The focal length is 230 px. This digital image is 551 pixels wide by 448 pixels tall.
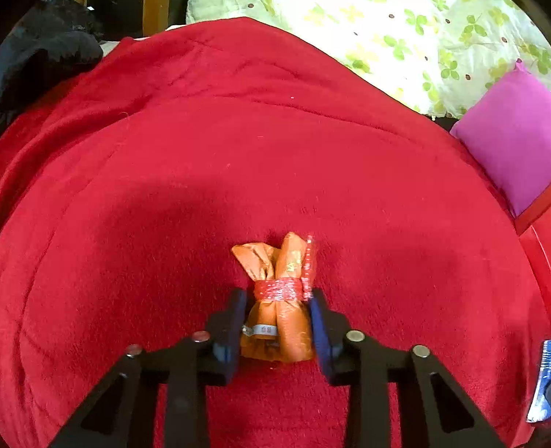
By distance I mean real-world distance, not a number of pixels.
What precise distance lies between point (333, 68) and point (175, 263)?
43.0 cm

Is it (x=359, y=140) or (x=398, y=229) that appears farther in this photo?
(x=359, y=140)

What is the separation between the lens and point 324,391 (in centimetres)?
9.3

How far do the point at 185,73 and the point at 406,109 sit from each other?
0.45 meters

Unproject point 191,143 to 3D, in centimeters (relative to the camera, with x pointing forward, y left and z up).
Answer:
(18.5, 7.5, 7.4)

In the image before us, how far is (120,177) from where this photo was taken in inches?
5.90

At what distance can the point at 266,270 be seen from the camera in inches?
4.67

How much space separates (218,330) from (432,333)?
14.5cm

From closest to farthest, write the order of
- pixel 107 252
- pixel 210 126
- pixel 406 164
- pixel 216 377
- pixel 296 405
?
pixel 216 377, pixel 296 405, pixel 107 252, pixel 210 126, pixel 406 164

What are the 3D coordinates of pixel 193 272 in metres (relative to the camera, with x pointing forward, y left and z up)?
(0.119, 0.046, -0.027)

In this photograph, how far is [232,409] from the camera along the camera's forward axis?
8.1cm

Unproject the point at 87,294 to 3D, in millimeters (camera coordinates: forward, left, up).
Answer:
(95, 114, -41)

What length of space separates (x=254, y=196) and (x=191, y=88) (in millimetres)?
215

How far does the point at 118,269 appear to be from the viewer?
0.11 meters

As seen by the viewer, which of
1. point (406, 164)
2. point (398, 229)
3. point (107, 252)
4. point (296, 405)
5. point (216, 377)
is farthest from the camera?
point (406, 164)

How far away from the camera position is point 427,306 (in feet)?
0.42

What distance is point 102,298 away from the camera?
9.7 centimetres

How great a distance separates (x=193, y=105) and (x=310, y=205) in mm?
188

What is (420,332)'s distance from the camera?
0.12 meters

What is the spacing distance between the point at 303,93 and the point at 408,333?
311 millimetres

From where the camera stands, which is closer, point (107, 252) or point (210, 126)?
point (107, 252)

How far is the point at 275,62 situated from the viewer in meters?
0.30
